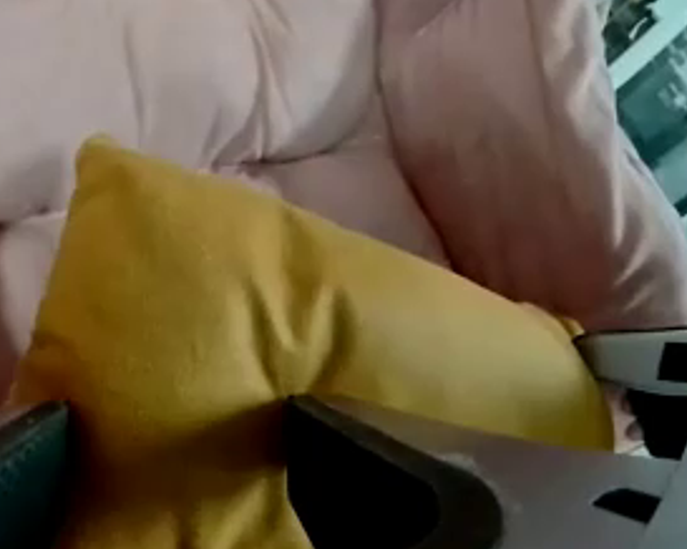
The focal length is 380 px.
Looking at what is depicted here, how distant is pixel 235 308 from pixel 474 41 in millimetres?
304

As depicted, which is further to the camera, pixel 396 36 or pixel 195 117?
pixel 396 36

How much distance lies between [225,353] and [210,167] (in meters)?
0.19

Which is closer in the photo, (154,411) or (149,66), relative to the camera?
(154,411)

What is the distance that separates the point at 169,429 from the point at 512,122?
0.997 ft

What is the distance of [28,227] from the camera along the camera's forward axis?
137 mm

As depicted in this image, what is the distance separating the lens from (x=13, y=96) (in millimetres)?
107

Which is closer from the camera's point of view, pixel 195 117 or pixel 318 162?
pixel 195 117

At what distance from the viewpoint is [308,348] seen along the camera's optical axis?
0.10 metres

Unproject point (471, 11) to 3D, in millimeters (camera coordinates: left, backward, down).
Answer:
(-119, -283, -199)

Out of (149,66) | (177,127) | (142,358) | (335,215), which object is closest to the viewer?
(142,358)

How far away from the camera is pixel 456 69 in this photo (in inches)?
11.61

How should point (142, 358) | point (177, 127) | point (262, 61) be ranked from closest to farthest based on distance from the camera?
point (142, 358), point (177, 127), point (262, 61)

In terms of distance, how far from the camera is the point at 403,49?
0.30 metres

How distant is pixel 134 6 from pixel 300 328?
185mm

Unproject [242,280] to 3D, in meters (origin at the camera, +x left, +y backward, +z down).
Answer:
(0.023, -0.088, 0.002)

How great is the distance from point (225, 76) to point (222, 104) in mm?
18

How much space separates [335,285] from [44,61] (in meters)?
0.16

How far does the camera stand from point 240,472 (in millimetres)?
89

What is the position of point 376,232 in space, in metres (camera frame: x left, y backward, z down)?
(-0.025, -0.309, -0.031)

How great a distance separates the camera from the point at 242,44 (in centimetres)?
21.3

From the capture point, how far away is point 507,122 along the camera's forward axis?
0.29 meters

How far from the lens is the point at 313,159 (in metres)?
0.31
